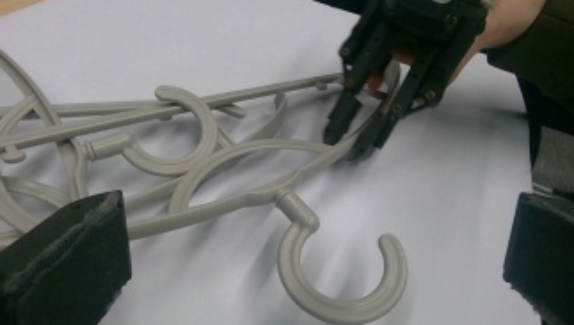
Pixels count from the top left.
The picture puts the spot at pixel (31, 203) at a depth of 22.7 cm.
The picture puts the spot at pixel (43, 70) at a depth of 32.4 cm.
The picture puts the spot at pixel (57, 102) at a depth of 29.8 cm.
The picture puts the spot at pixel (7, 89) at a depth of 30.0 cm.
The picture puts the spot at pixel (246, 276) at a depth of 22.0 cm.
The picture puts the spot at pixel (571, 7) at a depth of 29.2 cm.
